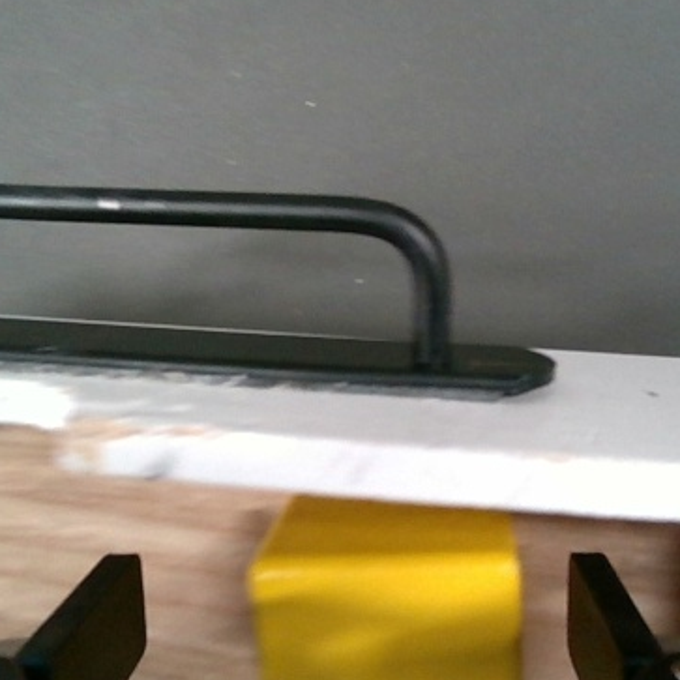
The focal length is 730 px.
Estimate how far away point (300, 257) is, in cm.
29.4
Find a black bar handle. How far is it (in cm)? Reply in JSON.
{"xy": [373, 218], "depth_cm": 13.4}
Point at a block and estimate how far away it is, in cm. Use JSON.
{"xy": [386, 602], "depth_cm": 13.4}
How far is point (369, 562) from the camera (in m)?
0.134
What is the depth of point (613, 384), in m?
0.144
